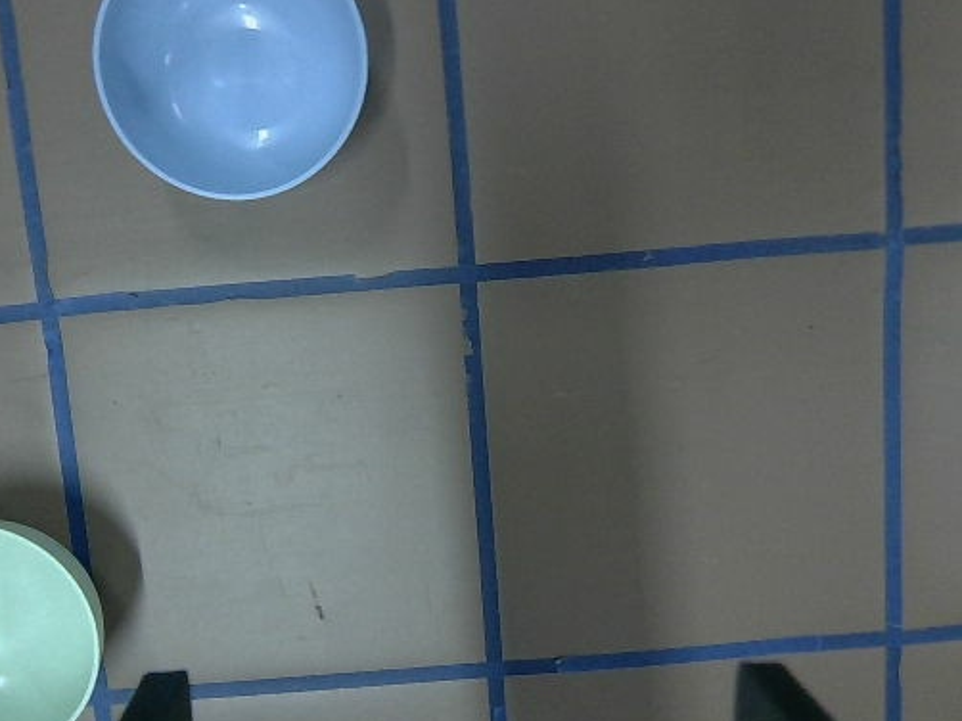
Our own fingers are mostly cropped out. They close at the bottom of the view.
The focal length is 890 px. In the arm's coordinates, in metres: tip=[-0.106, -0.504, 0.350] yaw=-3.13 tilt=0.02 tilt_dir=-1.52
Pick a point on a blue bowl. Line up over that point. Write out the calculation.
Blue bowl: at (227, 33)
Spot straight below the gripper: (415, 406)
Error right in the picture: about -0.097 m
Error up in the picture: about 0.206 m
Picture right, in the arm's axes = (cos(yaw), sin(yaw)) = (cos(-3.13), sin(-3.13)) = (-1.000, -0.012)
Picture up, in the arm's axes = (-sin(yaw), cos(yaw)) = (0.012, -1.000)
Move = error right * picture right + error up * picture up = -0.097 * (-1.000, -0.012) + 0.206 * (0.012, -1.000) = (0.099, -0.205) m
New position = tip + move = (-0.106, -0.504) + (0.099, -0.205) = (-0.007, -0.709) m
Distance to move = sqrt(0.099^2 + (-0.205)^2) = 0.228 m
Lined up before the move (within 0.02 m)? 0.228 >= 0.02, so no
